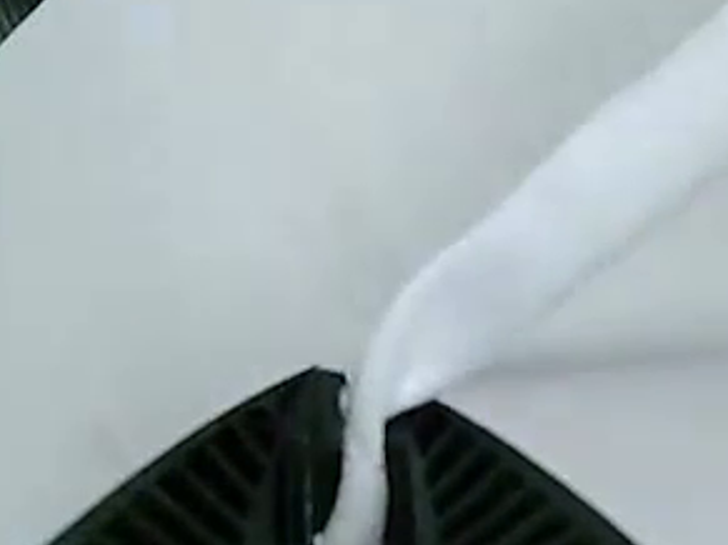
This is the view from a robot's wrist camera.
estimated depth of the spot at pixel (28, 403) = 0.43 metres
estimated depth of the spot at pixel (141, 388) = 0.40 metres
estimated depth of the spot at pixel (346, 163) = 0.36 metres
